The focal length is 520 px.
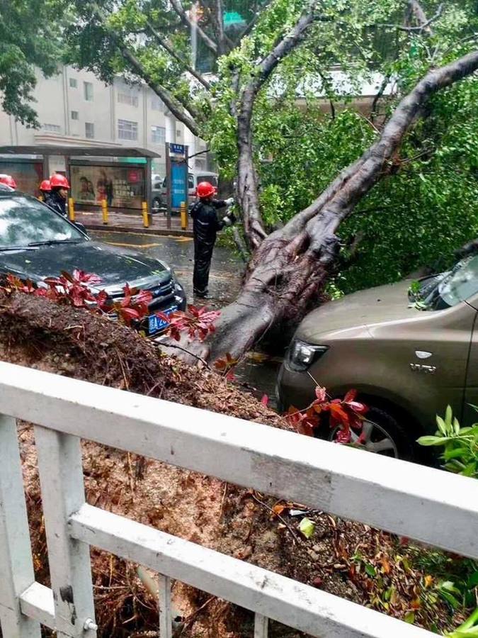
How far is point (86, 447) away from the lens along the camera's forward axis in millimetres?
2066

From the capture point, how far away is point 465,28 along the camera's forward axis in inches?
357

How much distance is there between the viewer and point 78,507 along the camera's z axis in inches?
43.5

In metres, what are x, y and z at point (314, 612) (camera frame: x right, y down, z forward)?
(0.13, 0.50, 0.89)

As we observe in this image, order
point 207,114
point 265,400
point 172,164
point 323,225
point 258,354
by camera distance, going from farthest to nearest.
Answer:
1. point 172,164
2. point 207,114
3. point 258,354
4. point 323,225
5. point 265,400

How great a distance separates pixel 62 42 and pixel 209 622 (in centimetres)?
2491

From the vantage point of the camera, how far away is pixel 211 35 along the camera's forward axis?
18.6m

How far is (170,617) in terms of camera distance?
1089mm

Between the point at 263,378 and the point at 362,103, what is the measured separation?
7.90 m

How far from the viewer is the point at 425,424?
3.03 metres

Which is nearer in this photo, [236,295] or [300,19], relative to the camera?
[300,19]

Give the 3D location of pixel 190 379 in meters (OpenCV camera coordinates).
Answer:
(-0.20, 0.26, 2.23)

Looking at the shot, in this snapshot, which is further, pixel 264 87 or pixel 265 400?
pixel 264 87

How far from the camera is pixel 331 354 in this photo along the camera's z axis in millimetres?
3234

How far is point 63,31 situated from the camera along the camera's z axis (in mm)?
19781

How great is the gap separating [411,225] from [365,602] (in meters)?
4.67

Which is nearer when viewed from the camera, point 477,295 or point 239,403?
point 239,403

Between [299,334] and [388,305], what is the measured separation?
628 millimetres

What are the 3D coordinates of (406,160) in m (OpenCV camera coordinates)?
(1.68, -1.60, 5.29)

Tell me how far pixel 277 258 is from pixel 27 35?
68.1ft

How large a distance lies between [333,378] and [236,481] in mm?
2352

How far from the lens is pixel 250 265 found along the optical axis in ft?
15.1

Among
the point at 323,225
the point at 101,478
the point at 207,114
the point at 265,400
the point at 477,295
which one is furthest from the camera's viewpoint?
the point at 207,114
